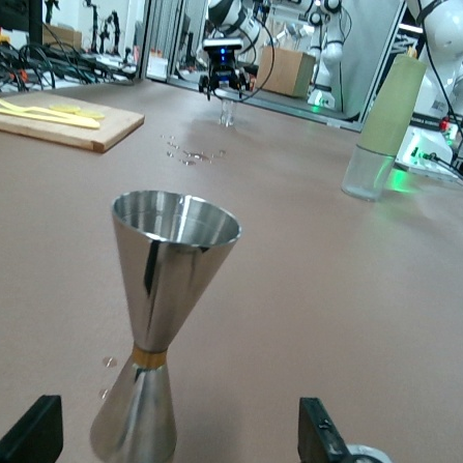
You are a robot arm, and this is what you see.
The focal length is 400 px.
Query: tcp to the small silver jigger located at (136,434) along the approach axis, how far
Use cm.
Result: Looks like 1.9 cm.
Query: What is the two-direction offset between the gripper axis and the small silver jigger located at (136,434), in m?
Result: It's 0.023 m left and 0.024 m down in the gripper's frame.
